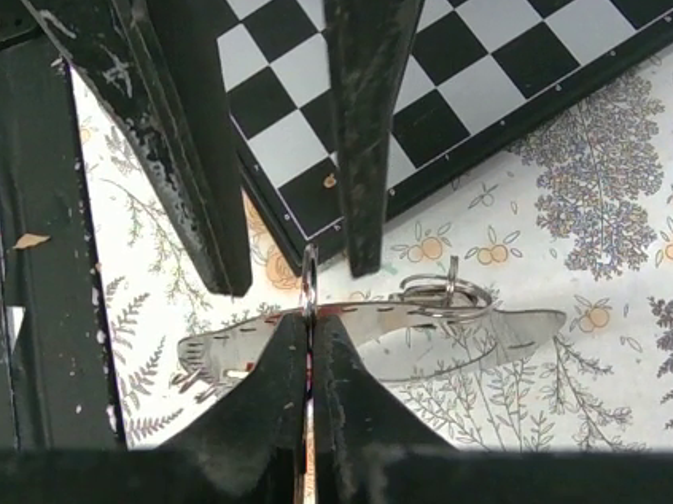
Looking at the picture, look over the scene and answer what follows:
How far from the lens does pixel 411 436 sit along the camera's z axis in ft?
0.270

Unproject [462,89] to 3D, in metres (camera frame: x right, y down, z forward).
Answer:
(0.070, -0.091, 0.386)

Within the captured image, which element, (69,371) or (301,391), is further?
(69,371)

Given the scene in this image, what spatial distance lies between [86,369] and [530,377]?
0.829ft

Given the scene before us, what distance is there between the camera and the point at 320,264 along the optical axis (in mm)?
392

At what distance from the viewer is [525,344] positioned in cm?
36.8

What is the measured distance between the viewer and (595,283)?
0.370 m

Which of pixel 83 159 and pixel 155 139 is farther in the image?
pixel 83 159

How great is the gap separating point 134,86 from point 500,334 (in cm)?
29.8

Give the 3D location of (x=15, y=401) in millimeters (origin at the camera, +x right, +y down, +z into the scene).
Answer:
(-192, 89, 404)

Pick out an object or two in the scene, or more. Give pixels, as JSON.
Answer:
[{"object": "pale translucent keyring", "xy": [382, 337]}]

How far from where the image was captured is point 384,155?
0.119m

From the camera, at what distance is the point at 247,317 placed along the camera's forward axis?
396 millimetres

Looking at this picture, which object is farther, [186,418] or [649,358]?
[186,418]

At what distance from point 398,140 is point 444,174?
32 mm

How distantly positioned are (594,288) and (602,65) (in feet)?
0.398

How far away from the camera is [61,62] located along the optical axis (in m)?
0.459

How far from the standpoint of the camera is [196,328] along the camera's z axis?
40.0cm
